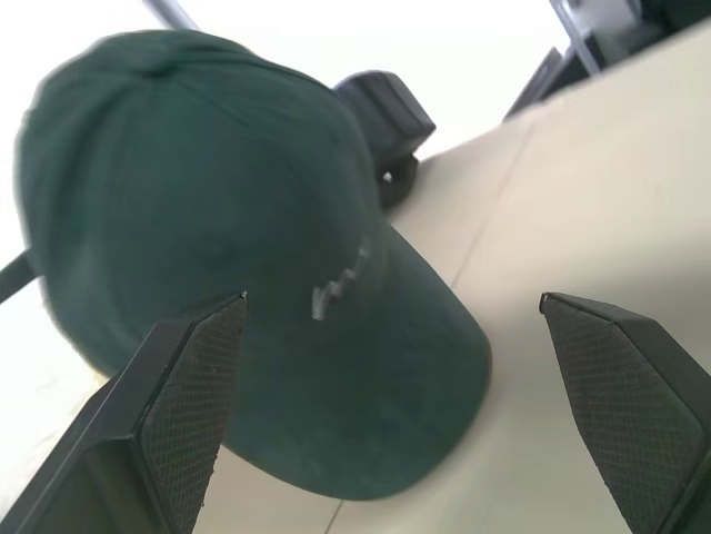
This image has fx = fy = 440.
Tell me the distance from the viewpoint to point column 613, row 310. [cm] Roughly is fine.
The camera sees point column 613, row 310 at a depth of 8 cm.
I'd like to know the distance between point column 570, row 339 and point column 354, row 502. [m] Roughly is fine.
From point column 570, row 339 to point column 354, row 502 it is 0.22 m.
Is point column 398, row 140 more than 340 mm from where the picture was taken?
Yes.
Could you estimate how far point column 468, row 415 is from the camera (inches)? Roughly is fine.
Point column 468, row 415 lies at roughly 10 in from the camera.
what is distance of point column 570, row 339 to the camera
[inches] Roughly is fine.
The camera sees point column 570, row 339 at a depth of 4 in.
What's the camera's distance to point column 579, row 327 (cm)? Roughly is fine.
The z-distance from the camera to point column 579, row 327 is 9 cm.
